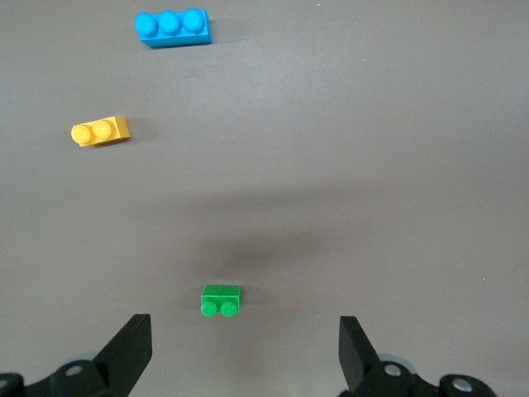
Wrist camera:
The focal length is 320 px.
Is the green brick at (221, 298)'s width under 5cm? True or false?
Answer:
False.
